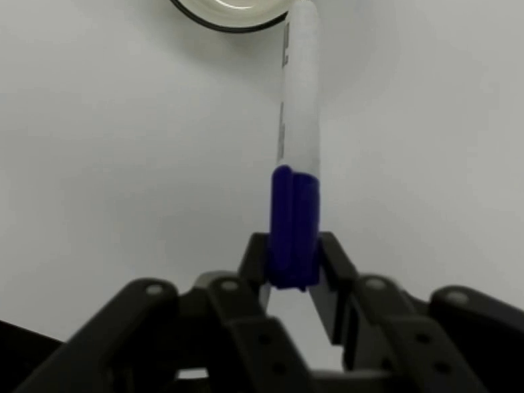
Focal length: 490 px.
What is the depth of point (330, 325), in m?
0.141
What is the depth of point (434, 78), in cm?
33.9
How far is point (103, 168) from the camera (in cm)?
38.8
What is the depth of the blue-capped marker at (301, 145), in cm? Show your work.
Physical size ~ 1.4 cm
Edges: (277, 145), (318, 145)
Apparent size = 318 - 277 = 41 px
Distance from the camera = focal length * physical size / apparent size = 490 * 1.4 / 41 = 16.7 cm
